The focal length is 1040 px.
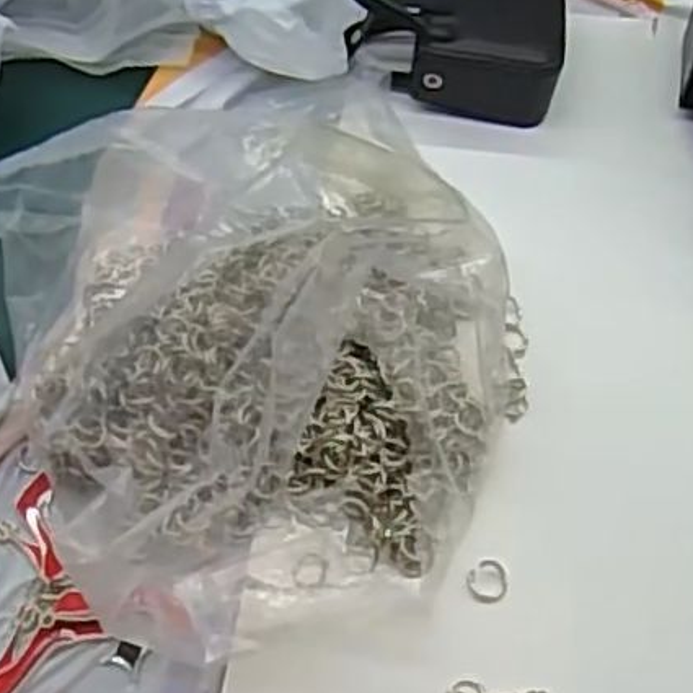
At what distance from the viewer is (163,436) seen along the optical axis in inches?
14.32

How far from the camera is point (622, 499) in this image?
0.370 m

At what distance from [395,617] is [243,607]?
0.163 feet

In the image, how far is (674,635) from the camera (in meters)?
0.346

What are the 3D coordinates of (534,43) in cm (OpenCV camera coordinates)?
(8.0, -13.0, 44.6)

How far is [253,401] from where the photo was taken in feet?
1.202

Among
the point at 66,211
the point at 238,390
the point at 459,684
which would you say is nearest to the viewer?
the point at 459,684

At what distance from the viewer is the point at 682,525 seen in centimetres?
36.3

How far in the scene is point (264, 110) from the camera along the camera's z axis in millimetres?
462

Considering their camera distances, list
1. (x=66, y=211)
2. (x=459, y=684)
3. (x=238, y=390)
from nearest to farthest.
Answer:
(x=459, y=684)
(x=238, y=390)
(x=66, y=211)

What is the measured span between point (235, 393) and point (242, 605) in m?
0.072

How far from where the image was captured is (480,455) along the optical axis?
0.367 meters

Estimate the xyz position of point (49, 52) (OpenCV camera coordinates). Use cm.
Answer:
(-14.0, -13.9, 48.4)

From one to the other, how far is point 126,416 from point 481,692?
5.90 inches

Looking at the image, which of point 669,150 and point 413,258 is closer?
point 413,258

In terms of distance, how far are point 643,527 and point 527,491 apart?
4.0 cm

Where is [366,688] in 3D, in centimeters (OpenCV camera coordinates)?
(0.6, 10.8, 33.5)

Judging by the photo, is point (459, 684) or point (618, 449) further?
point (618, 449)

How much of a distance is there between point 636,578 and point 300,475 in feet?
0.385

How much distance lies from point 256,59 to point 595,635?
10.77 inches

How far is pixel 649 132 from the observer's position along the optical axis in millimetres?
458

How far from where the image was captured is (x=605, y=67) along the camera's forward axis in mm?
474

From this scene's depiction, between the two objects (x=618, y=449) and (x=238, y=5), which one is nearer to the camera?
(x=618, y=449)
